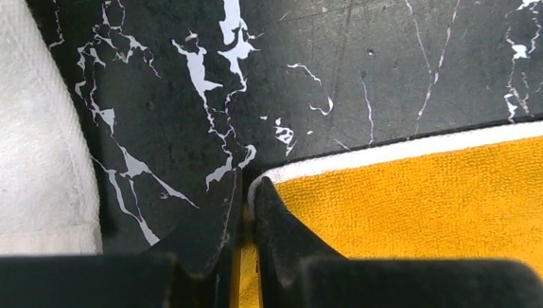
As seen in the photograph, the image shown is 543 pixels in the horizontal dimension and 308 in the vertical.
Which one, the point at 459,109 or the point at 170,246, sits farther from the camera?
the point at 459,109

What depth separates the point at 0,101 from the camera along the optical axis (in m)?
0.124

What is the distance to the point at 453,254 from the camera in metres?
0.166

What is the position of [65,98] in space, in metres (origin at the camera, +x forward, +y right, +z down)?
(0.126, -0.065, -0.018)

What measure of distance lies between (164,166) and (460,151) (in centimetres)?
11.0

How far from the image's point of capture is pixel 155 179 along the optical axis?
151mm

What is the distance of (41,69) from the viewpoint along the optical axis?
11.7cm

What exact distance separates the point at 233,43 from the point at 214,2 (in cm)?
1.5

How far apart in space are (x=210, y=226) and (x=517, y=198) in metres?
0.126

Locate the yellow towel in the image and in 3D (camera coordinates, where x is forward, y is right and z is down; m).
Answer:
(476, 233), at (0.164, 0.080, 0.031)

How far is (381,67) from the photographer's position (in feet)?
0.473

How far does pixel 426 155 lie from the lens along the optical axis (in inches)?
6.05

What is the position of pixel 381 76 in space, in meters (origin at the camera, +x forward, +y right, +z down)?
(0.145, 0.039, -0.028)

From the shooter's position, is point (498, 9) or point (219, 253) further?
point (498, 9)

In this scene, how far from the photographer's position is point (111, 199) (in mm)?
153

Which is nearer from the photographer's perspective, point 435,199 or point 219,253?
point 219,253

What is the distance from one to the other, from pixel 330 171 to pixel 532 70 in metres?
0.080

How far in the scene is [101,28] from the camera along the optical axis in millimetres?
135
